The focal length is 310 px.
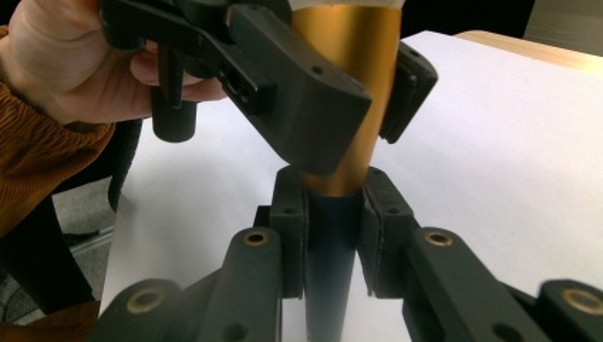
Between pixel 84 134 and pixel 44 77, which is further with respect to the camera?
pixel 84 134

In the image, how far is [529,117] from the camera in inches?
11.33

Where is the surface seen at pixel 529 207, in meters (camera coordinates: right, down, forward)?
(0.158, 0.025, 0.212)

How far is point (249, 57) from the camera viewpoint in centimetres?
7.3

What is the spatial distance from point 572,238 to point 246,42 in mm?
226

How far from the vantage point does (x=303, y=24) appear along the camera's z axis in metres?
0.06

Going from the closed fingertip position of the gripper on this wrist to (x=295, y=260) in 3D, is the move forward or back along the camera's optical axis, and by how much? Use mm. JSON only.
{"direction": "back", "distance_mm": 36}

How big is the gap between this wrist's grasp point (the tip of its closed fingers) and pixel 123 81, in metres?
0.12

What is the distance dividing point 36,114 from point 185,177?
0.530ft

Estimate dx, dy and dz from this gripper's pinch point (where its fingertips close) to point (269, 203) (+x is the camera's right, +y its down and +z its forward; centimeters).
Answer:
(-3.6, 2.1, 15.3)

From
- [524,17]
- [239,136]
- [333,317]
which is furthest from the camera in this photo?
[524,17]

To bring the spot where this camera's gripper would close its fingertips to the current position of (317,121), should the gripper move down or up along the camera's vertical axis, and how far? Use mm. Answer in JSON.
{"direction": "up", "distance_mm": 17}

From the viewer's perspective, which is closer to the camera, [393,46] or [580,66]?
[393,46]

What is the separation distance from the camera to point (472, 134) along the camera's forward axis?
0.28m

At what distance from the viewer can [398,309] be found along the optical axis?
17.6cm

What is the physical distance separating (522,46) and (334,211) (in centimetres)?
53.0

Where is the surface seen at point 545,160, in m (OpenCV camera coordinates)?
(0.193, -0.008, 0.242)

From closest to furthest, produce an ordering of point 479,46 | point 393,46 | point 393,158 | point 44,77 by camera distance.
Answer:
point 393,46, point 44,77, point 393,158, point 479,46

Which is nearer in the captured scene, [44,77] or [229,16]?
[229,16]

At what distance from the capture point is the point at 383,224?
7.4cm

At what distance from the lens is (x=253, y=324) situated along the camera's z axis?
47 millimetres

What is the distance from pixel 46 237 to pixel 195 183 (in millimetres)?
233

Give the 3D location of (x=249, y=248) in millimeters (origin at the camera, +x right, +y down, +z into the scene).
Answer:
(-11, 16, 65)

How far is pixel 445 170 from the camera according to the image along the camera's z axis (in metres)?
0.26

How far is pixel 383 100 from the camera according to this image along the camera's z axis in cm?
8.1

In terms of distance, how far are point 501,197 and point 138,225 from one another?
293 millimetres
